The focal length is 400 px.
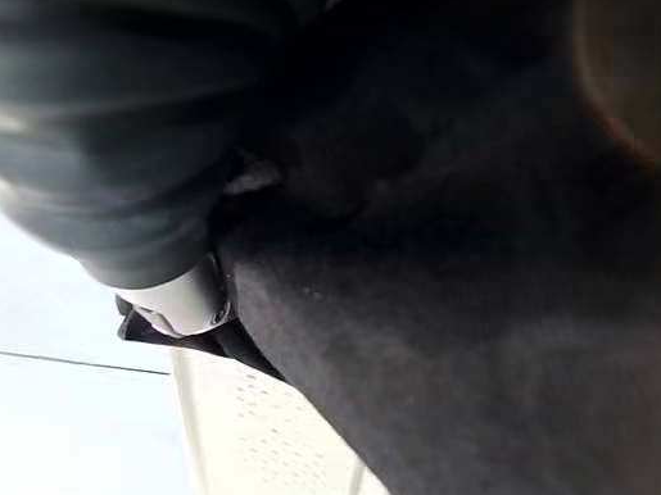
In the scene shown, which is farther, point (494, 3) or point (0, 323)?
point (0, 323)

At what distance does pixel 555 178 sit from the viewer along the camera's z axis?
0.058 meters

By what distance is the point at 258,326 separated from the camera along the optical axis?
8.4 centimetres

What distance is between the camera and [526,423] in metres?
0.063

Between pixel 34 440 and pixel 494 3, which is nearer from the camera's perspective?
pixel 494 3

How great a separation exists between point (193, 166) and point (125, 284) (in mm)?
30

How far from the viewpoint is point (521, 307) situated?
2.64 inches

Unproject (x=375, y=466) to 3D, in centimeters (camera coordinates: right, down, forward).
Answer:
(0.8, 3.8, 6.9)

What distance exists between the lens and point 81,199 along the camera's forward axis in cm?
6.0

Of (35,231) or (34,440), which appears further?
(34,440)

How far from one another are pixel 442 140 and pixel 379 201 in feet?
0.046

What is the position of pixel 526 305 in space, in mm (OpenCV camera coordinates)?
(31, 10, 67)

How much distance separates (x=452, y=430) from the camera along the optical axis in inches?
2.65

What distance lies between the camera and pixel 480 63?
6.7cm

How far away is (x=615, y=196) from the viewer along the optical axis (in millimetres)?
53

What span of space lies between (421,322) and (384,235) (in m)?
0.017

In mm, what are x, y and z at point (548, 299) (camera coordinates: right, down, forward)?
(34, 8, 65)

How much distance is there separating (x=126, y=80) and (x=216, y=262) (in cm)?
4.4

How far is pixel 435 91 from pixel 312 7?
24 millimetres

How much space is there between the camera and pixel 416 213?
0.070 meters
